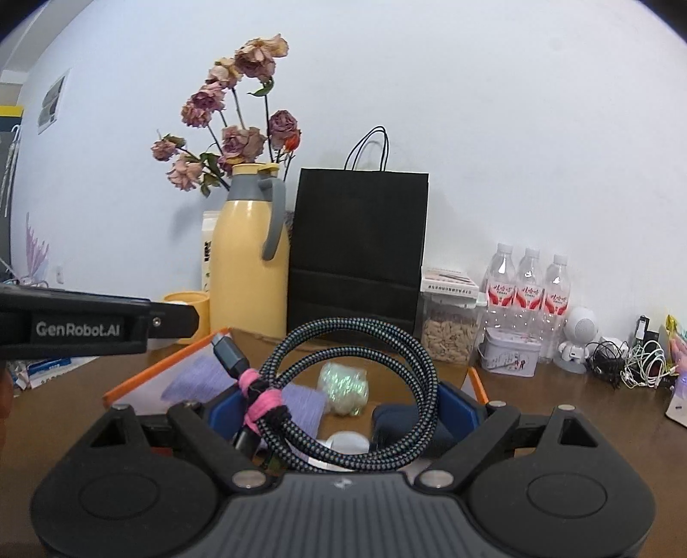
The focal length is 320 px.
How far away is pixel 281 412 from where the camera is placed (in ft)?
0.377

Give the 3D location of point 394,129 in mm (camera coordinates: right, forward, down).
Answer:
(107, 602, -386)

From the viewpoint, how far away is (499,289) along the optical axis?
0.575 metres

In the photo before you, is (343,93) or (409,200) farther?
(343,93)

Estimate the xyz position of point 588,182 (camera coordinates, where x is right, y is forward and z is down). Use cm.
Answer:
(52.8, 50.0, -27.7)

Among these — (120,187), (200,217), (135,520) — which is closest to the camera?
(135,520)

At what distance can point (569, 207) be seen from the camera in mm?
530

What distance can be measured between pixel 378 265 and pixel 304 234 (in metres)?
0.157

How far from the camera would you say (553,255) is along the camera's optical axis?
56.6cm

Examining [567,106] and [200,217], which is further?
[200,217]

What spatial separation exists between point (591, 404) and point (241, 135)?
76.3 centimetres

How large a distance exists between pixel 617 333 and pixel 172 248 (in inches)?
47.86

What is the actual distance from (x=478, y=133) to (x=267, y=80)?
43.1 centimetres

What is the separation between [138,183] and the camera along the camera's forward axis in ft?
2.730

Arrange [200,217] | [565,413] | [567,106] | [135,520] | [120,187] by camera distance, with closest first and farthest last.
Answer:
[135,520], [565,413], [567,106], [200,217], [120,187]

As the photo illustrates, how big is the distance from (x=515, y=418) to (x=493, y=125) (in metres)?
0.676

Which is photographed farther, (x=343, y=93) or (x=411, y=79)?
(x=343, y=93)

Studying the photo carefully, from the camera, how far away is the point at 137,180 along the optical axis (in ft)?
2.728

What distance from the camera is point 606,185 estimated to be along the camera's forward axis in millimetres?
486

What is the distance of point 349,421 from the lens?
0.360m

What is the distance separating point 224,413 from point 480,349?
547mm

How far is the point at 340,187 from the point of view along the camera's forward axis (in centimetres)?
56.9

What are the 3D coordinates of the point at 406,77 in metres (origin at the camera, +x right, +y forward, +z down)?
(0.137, 0.560, -0.514)
